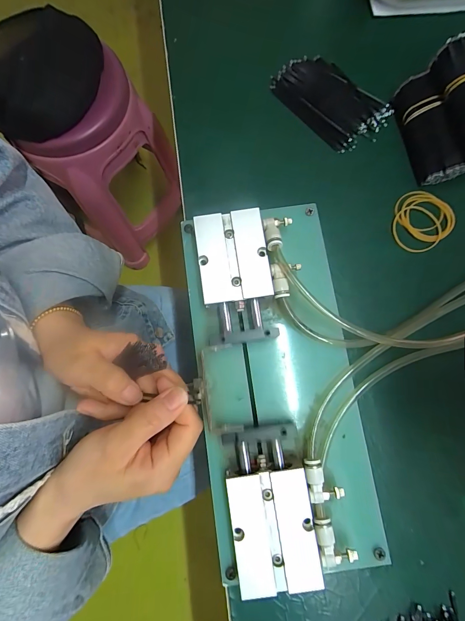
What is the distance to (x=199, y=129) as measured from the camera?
0.72m

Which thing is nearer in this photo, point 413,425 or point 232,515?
point 232,515

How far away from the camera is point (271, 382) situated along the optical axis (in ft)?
0.77

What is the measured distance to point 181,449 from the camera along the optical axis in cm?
20.4

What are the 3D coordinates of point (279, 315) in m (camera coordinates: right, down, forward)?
(0.038, 0.004, 0.243)

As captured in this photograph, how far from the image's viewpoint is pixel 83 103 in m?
0.59

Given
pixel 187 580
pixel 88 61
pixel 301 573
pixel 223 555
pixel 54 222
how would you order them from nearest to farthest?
1. pixel 301 573
2. pixel 223 555
3. pixel 54 222
4. pixel 88 61
5. pixel 187 580

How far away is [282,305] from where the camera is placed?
240 millimetres

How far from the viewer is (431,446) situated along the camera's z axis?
248 mm

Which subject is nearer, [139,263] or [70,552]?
[70,552]

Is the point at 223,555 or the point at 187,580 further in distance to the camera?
the point at 187,580

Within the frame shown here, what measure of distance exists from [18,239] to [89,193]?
0.48m

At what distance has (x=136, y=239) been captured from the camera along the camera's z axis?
3.034 ft

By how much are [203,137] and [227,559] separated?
0.81 meters

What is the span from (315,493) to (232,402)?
0.08m

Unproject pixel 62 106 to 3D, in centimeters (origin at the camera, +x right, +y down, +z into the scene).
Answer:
(-33.8, -40.6, 58.1)

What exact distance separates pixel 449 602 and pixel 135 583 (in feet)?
3.34

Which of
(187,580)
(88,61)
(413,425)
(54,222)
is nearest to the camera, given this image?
(413,425)

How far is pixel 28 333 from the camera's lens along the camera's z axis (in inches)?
8.89

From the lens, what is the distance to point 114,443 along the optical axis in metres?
0.19

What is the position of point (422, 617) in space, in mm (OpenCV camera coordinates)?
(135, 217, 216)

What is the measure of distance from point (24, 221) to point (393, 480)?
404mm

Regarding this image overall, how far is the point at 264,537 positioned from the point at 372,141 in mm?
353
